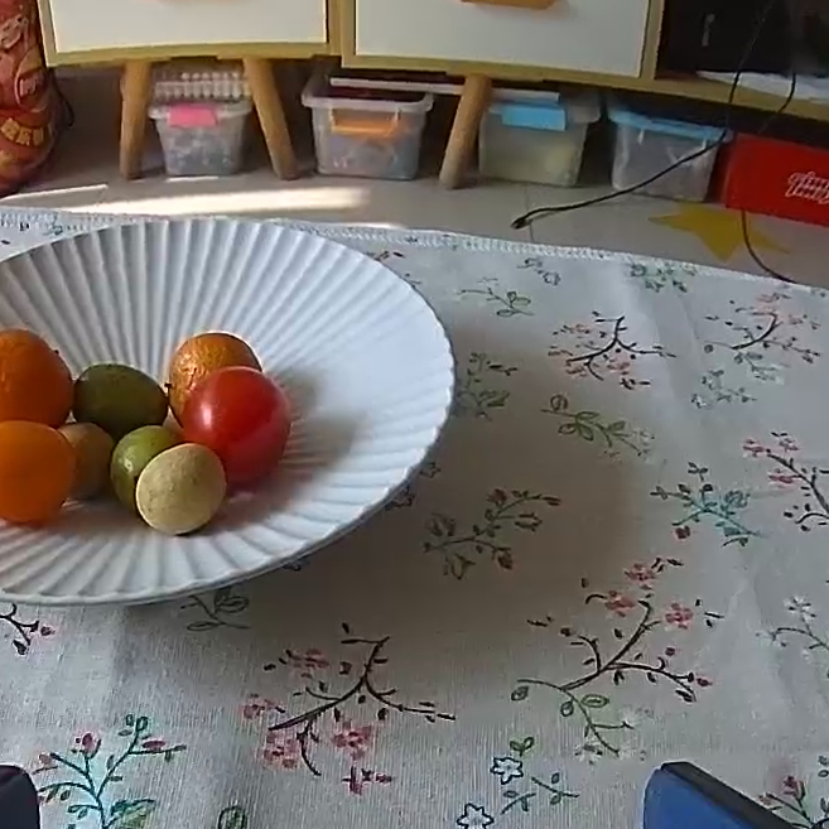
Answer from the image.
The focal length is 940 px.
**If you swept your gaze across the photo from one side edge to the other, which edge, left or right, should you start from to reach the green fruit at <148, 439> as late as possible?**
Right

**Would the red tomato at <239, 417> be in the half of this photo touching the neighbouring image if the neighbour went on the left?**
Yes

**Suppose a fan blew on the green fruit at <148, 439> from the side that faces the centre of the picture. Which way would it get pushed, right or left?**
Left

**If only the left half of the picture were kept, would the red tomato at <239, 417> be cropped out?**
No

